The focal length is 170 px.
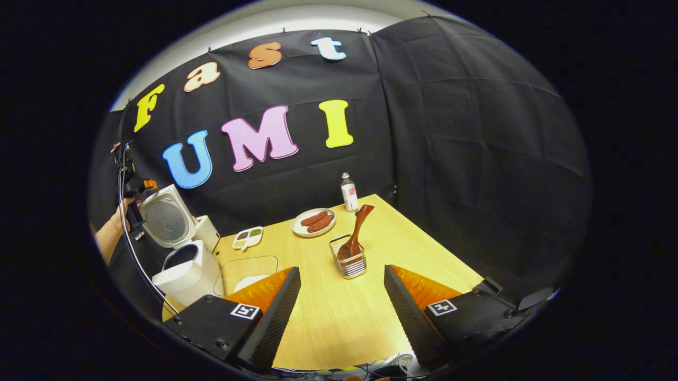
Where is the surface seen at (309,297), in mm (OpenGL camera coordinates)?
(-83, -322, -381)

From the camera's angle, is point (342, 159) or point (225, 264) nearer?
point (225, 264)

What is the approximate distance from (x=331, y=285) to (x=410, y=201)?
2.720 ft

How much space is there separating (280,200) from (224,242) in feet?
1.391

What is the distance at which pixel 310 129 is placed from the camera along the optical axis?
2.740ft

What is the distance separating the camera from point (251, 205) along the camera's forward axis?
86.2 cm

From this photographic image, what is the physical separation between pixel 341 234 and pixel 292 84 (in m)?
0.894

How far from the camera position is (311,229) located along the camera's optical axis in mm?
701

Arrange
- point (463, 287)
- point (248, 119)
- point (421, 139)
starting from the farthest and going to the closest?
point (421, 139) → point (248, 119) → point (463, 287)

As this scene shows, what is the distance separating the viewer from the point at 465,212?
69.1 centimetres

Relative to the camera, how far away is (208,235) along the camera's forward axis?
65.7 cm

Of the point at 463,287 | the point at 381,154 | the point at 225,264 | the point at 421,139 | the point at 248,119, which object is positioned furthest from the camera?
the point at 381,154

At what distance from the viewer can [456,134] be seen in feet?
2.027

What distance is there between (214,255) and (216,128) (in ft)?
2.425

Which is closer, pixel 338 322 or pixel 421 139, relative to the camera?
pixel 338 322

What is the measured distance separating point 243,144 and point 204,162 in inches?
10.24

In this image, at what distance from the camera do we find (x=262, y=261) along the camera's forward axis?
1.827 ft

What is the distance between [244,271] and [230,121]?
806 mm

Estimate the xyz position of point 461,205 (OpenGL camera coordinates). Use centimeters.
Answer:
(62.6, -6.2, -70.8)

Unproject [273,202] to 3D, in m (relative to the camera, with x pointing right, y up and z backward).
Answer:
(-0.374, -0.054, -0.900)

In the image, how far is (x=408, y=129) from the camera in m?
0.875

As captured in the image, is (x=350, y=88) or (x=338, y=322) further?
(x=350, y=88)

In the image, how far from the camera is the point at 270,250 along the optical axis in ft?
2.036
